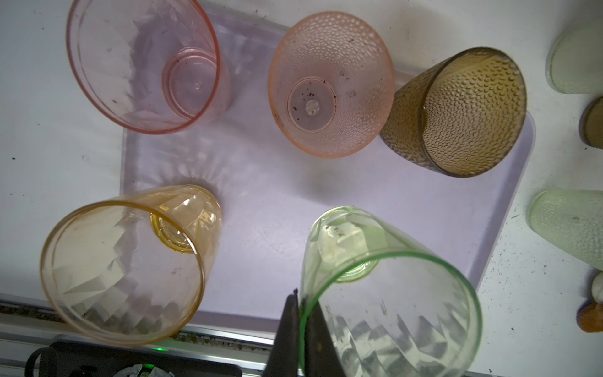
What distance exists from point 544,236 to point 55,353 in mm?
523

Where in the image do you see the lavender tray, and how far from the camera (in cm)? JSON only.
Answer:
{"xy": [261, 182], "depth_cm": 20.5}

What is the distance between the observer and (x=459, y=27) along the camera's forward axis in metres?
0.198

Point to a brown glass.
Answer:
(457, 111)

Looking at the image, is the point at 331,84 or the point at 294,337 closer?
the point at 294,337

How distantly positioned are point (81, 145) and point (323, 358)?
0.805ft

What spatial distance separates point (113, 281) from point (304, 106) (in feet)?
0.633

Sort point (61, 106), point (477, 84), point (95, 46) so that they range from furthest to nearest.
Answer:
point (61, 106)
point (477, 84)
point (95, 46)

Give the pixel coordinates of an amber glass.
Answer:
[127, 267]

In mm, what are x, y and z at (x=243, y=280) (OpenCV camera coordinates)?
(-60, 95, 223)

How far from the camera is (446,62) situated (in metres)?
0.122

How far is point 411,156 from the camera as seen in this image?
0.506 ft

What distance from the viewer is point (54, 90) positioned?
0.175 meters

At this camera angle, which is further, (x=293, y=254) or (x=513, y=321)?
(x=513, y=321)

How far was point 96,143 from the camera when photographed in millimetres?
185

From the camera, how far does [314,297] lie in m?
0.081

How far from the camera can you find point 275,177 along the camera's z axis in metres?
0.206

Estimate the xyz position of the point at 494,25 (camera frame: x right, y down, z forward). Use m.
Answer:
(0.186, -0.140, 0.202)

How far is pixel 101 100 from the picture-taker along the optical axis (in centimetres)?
11.4

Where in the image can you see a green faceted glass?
[391, 294]

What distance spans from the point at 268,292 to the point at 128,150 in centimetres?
18.3
